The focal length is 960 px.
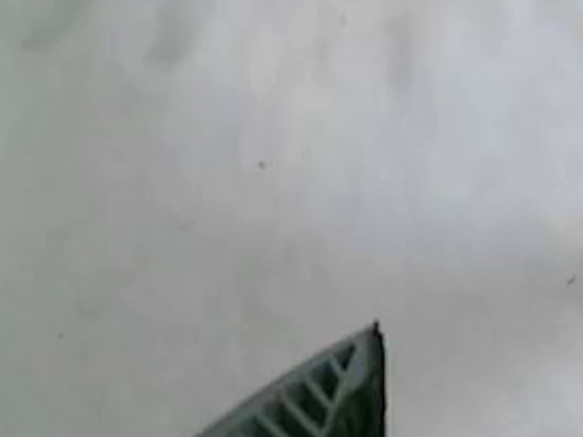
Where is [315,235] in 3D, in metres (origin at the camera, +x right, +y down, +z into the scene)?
(0.004, 0.003, 0.146)

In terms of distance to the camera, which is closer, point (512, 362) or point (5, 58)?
point (512, 362)

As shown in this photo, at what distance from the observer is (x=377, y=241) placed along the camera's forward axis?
0.14 metres

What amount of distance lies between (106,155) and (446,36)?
5.7 centimetres

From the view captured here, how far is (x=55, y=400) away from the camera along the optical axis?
0.515 ft

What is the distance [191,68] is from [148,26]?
1.0cm

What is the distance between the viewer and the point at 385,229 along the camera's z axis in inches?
5.63

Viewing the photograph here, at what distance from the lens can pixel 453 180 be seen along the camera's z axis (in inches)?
5.53

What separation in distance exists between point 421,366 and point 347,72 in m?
0.05

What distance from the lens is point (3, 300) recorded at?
6.34 inches

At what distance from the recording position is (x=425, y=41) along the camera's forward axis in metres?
0.14

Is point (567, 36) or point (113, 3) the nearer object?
point (567, 36)

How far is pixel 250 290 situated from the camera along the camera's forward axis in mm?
149

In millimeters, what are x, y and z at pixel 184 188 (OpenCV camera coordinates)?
(-16, -5, 153)

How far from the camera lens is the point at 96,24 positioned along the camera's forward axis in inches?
6.27

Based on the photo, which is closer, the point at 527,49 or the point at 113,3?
the point at 527,49

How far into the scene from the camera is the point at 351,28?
146 mm

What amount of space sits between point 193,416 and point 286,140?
0.04m

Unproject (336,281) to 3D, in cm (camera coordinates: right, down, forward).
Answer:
(0.7, 1.0, 14.5)

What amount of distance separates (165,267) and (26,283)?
0.02 metres

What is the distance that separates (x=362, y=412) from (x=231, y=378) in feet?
0.13
